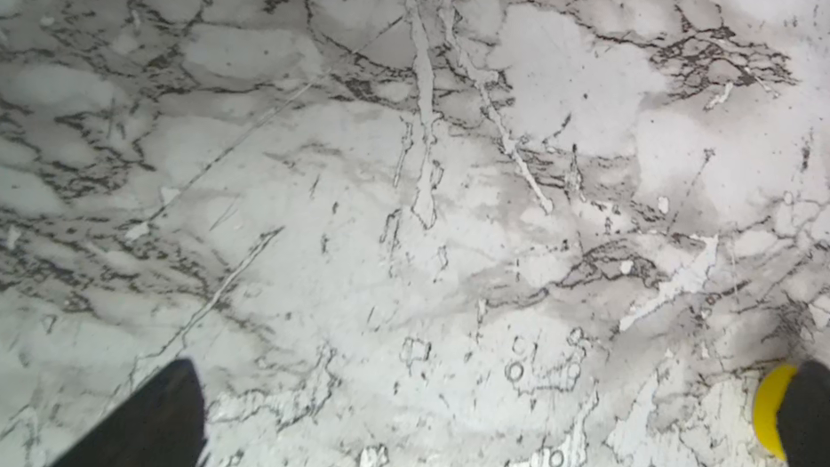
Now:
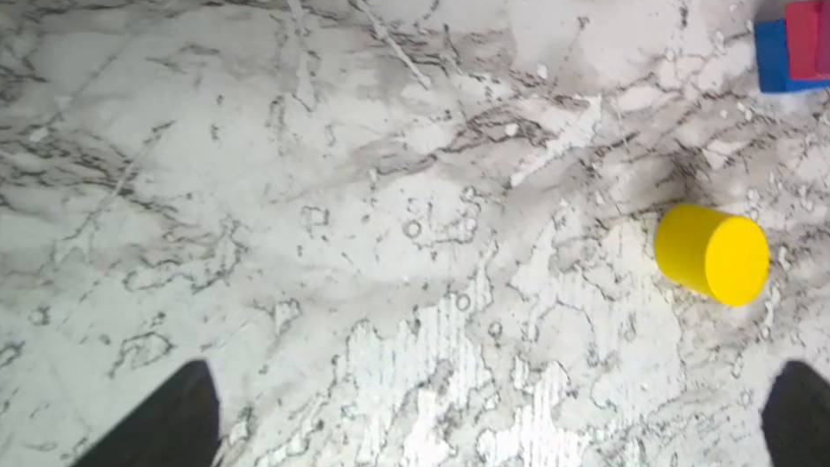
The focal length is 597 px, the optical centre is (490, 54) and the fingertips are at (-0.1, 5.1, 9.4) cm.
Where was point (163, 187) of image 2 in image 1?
[263, 303]
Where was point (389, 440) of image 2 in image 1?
out of view
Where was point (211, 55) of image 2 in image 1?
[333, 156]
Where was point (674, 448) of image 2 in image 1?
out of view
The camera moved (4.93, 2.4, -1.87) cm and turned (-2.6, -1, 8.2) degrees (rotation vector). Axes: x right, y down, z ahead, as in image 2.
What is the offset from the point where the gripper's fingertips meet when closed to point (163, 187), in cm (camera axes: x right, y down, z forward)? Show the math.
Match in image 1: (263, 303)
Lens distortion: small
Without the rotation = (263, 303) rotated by (2.6, 1, -8.2) degrees = (314, 299)
Parallax in x = 314 - 163 = 151 px
Pixels from centre = 314 - 490 = -176 px
Depth = (focal length × move right - pixels from centre × move ahead) / parallax = (597 × 4.93 - (-176) × (-1.87)) / 151 = (2943.21 - 329.12) / 151 = 2614.09 / 151 = 17.3 cm
Right of the camera ≈ -9.5 cm
Down from the camera ≈ 3.6 cm
From the fingertips = (right, down, depth) - fingertips = (-9.5, 3.6, 17.3) - (-0.1, 5.1, 9.4) = (-9.4, -1.5, 7.9) cm
Between the fingers? no
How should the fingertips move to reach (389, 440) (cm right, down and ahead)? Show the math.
Match in image 1: out of view, so can't triangulate
Depth by eye ≈ 19.7 cm
Right of the camera ≈ -3.4 cm
Down from the camera ≈ 11.9 cm
From the fingertips = (right, down, depth) - fingertips = (-3.4, 11.9, 19.7) - (-0.1, 5.1, 9.4) = (-3.3, 6.8, 10.3) cm
Between the fingers? no
